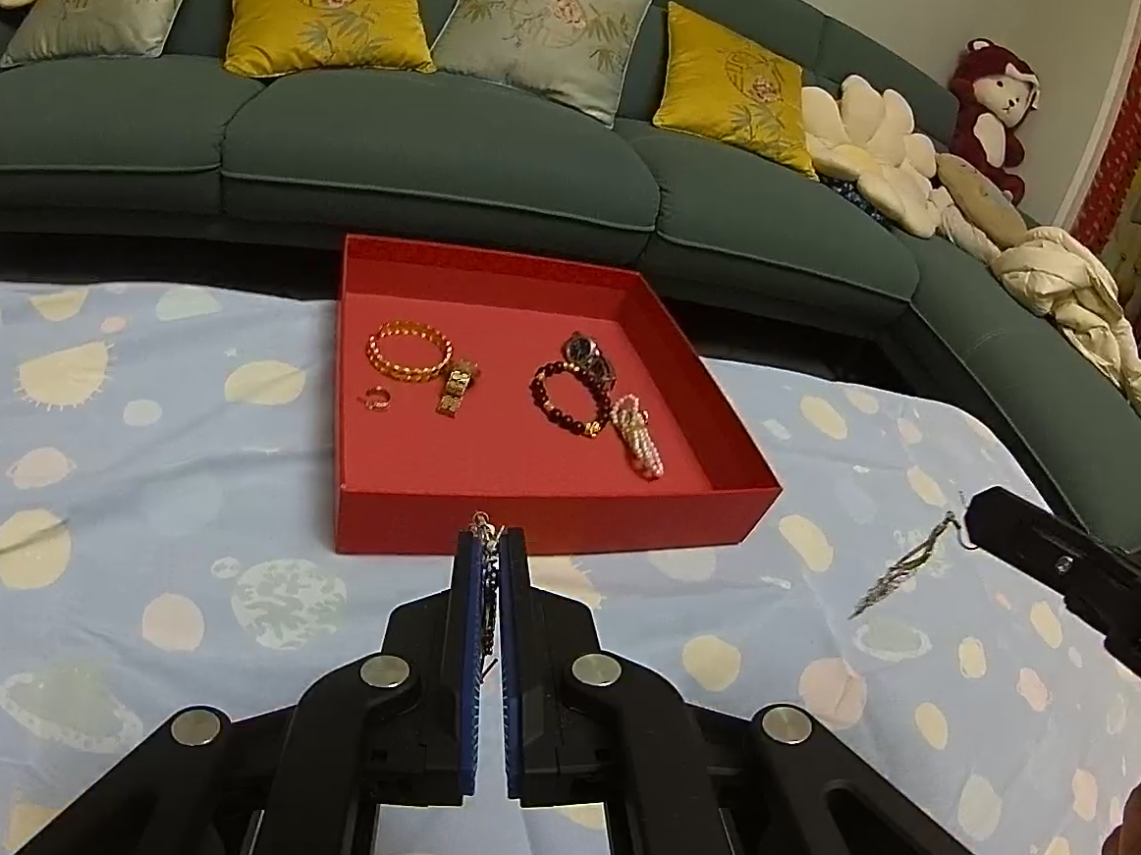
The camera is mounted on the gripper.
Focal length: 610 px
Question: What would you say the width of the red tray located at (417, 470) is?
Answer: about 25.0 centimetres

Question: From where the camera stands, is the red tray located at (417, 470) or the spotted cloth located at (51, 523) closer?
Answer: the spotted cloth

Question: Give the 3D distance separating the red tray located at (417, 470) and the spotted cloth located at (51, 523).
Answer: about 20.3 centimetres

